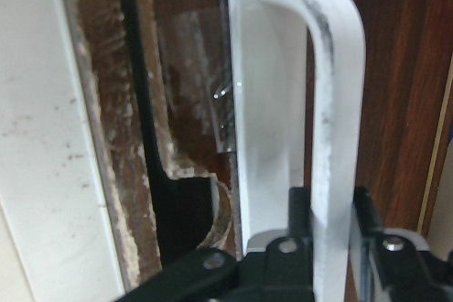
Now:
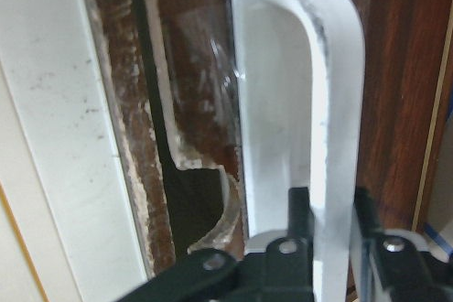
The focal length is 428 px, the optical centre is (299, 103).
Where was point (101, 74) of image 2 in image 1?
[87, 115]
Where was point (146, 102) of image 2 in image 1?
[140, 144]
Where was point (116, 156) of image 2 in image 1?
[103, 205]
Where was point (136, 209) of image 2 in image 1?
[126, 264]
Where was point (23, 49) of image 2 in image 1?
out of view
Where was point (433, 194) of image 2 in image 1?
[433, 223]
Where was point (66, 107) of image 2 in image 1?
[45, 154]
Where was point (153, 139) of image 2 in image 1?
[146, 186]
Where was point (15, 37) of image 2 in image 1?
out of view
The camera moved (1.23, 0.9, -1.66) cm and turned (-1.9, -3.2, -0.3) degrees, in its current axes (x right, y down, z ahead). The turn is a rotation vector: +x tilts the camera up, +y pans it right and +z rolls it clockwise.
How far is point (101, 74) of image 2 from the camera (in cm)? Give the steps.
Match in image 1: (87, 115)
Lens distortion: small
Without the rotation = (87, 115) rotated by (1.9, 3.2, 0.3) degrees = (116, 100)
Parallax in y = 100 - 74 = 26 px
Pixels from centre = 100 - 103 = -3 px
Depth = (focal length · move down - pixels from centre · move ahead) / parallax = (428 · 0.9 - (-3) · (-1.66)) / 26 = (385.2 - 4.98) / 26 = 380.22 / 26 = 14.6 cm
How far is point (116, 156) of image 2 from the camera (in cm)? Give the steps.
Match in image 1: (103, 205)
Lens distortion: small
Without the rotation = (103, 205) rotated by (1.9, 3.2, 0.3) degrees = (132, 187)
Parallax in y = 187 - 156 = 31 px
Pixels from centre = 187 - 103 = 84 px
Depth = (focal length · move down - pixels from centre · move ahead) / parallax = (428 · 0.9 - 84 · (-1.66)) / 31 = (385.2 - (-139.44)) / 31 = 524.64 / 31 = 16.9 cm
